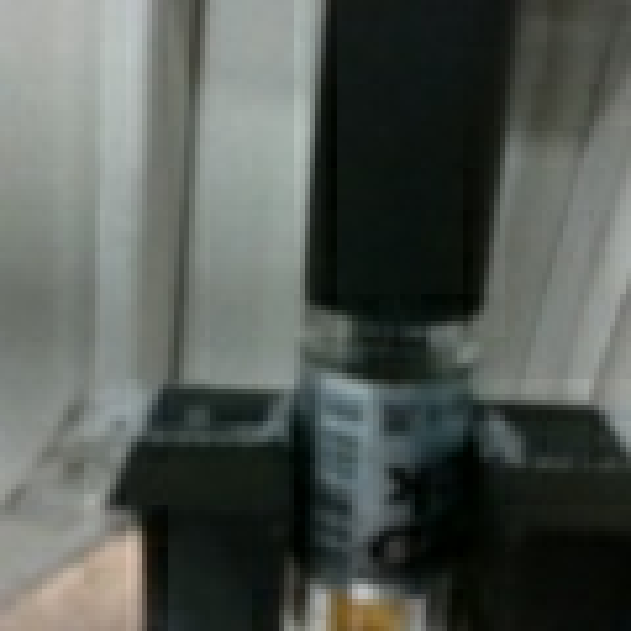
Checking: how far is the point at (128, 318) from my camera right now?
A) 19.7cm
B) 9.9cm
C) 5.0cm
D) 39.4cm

B) 9.9cm

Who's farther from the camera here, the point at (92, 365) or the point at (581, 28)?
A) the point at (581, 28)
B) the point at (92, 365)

B) the point at (92, 365)

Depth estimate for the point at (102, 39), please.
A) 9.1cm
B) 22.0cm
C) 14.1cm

A) 9.1cm

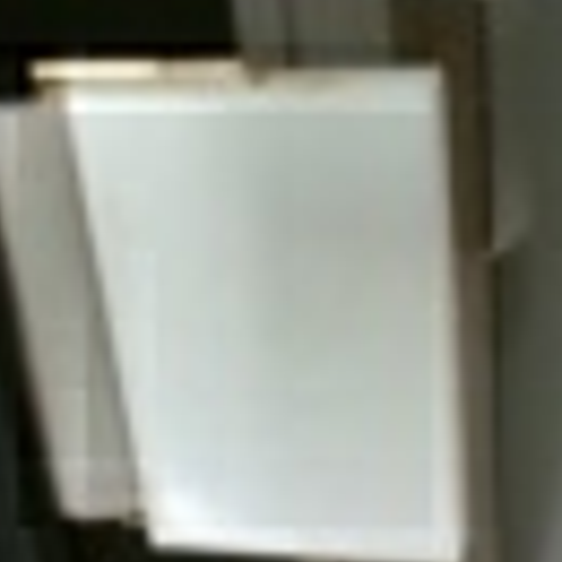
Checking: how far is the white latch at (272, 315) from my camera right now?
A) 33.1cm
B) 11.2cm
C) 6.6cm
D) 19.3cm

B) 11.2cm

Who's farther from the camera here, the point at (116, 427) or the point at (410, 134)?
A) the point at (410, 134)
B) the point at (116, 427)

B) the point at (116, 427)

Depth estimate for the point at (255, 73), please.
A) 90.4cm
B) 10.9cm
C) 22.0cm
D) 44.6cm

B) 10.9cm

